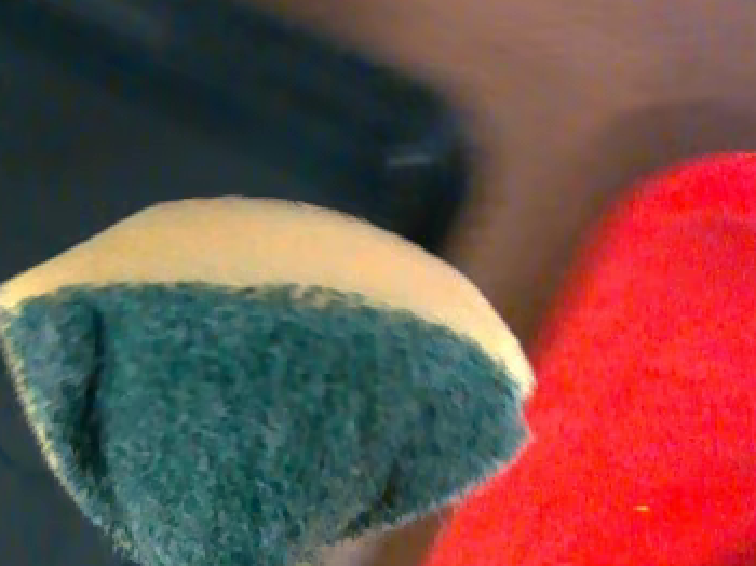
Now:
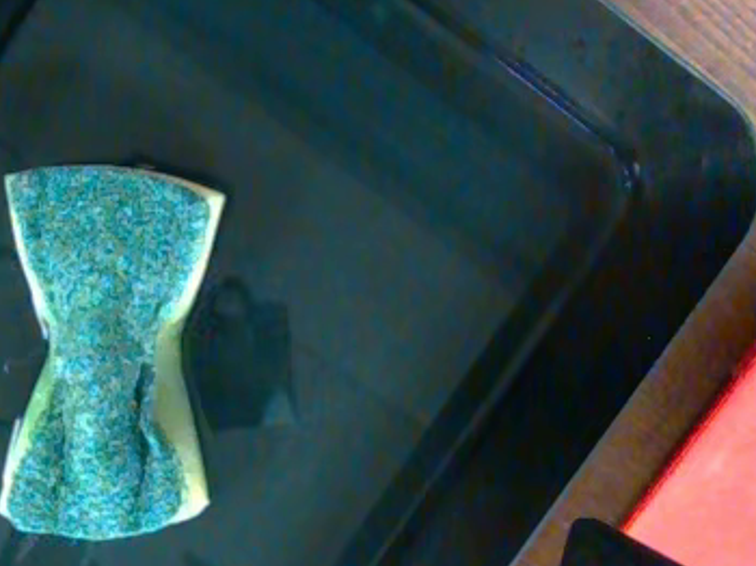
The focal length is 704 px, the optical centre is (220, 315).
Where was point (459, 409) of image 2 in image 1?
hidden
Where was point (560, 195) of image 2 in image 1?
[352, 190]
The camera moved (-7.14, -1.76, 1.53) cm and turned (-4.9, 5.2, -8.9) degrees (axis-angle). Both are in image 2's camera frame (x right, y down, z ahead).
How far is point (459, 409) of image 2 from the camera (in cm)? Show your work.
Same point in image 1: hidden, so can't triangulate
Estimated depth ≈ 21.0 cm
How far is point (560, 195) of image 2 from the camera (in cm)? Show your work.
Same point in image 1: (352, 190)
Lens distortion: small
Corrected for the turn = (352, 190) rotated by (4.9, -5.2, 8.9) degrees = (311, 146)
Disparity in x = 311 − 560 = -249 px
Pixels from centre = 311 − 220 = 91 px
Depth = (focal length × move right − pixels from centre × move ahead) / disparity = (704 × (-7.14) − 91 × 1.53) / (-249) = (-5026.56 − 139.23) / (-249) = -5165.79 / (-249) = 20.7 cm
